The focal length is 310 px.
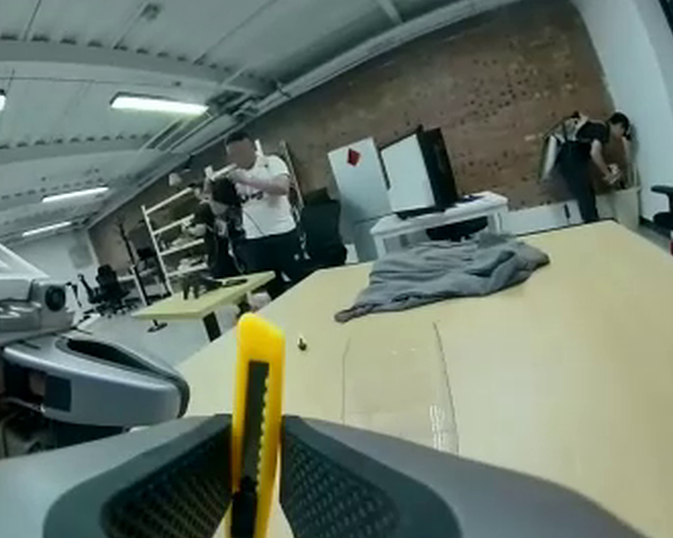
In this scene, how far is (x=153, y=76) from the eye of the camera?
246.6cm

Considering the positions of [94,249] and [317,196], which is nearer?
[317,196]

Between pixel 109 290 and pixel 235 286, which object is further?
pixel 109 290

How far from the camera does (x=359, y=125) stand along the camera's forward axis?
3.867 m

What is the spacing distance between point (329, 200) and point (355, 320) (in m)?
2.798

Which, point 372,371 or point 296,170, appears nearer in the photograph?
point 372,371

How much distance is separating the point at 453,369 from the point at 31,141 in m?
4.750

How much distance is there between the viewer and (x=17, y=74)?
56.13 inches

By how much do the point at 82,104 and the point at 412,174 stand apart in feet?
11.567

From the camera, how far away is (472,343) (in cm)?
47.3

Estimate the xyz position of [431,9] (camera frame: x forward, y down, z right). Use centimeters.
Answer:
(289.7, -285.5, 119.6)

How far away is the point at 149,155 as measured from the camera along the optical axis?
4.384 metres

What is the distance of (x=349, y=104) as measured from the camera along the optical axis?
382.1 centimetres

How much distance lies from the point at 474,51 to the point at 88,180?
6087 mm

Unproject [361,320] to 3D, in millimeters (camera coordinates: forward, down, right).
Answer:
(658, 110, 55)

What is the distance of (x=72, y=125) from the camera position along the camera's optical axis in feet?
8.925

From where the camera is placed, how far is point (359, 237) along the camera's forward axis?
3.751 metres

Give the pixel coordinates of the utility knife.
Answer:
(253, 435)
